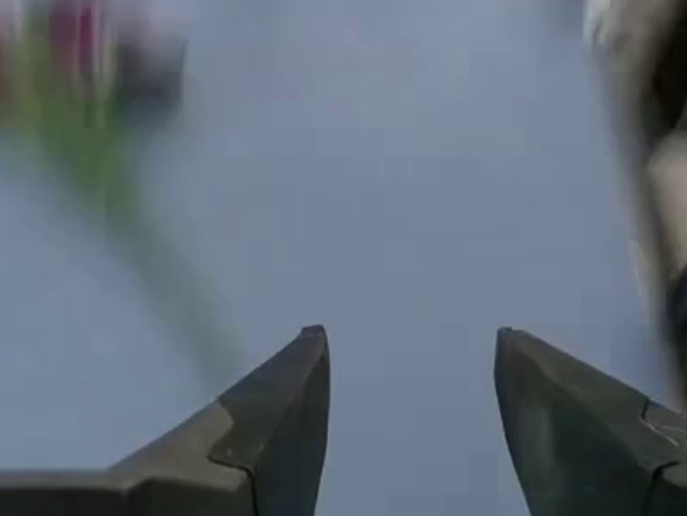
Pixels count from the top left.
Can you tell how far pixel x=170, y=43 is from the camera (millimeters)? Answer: I'd say 433 mm.
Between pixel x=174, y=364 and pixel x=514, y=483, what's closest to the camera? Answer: Pretty sure it's pixel x=514, y=483.
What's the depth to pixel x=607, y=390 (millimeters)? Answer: It's roughly 77 mm from the lens.
